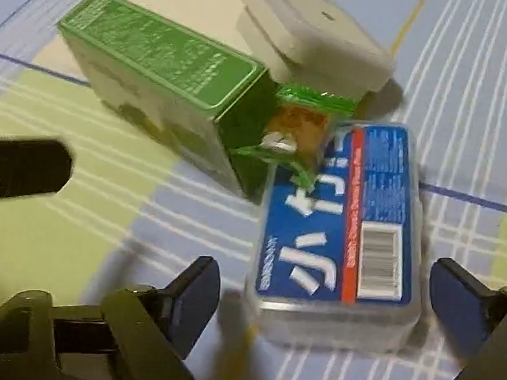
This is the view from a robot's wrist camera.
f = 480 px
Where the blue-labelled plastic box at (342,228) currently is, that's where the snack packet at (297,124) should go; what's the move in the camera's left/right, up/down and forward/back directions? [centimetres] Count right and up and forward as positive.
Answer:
[+2, -3, -1]
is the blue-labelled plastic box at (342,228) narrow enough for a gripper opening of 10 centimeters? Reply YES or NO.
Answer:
YES
